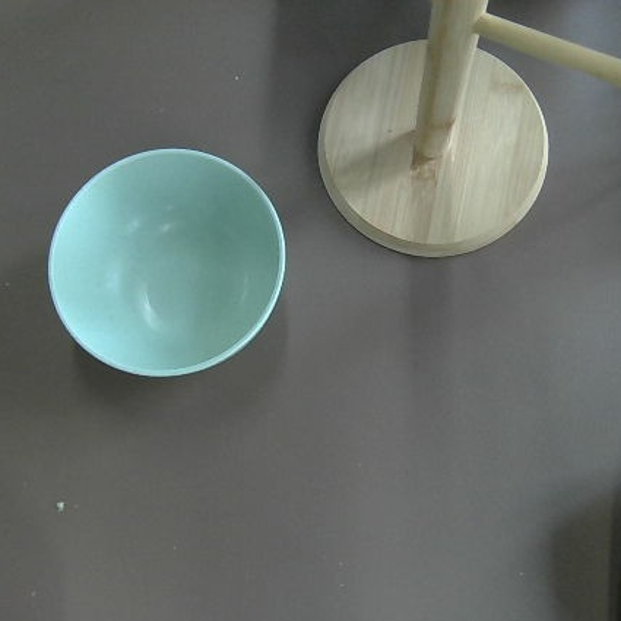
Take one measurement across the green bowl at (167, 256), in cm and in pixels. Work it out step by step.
Actual span ≈ 13.4 cm
Edges: (48, 262), (284, 262)
Span in the image = 284 − 48 = 236 px
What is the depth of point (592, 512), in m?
0.403
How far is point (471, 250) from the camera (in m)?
0.435
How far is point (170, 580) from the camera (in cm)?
40.2
